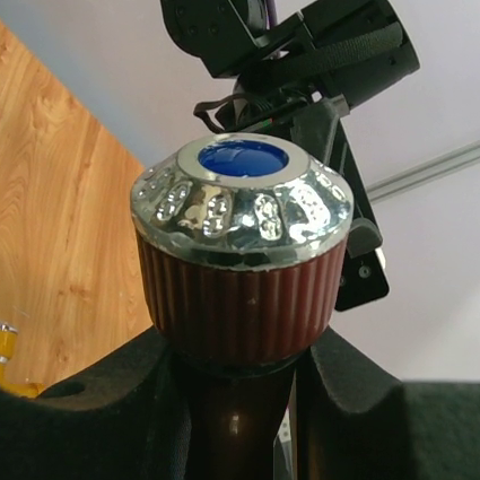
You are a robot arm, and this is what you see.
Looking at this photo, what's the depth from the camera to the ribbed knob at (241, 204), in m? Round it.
about 0.07 meters
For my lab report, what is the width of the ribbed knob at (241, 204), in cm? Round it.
about 3 centimeters
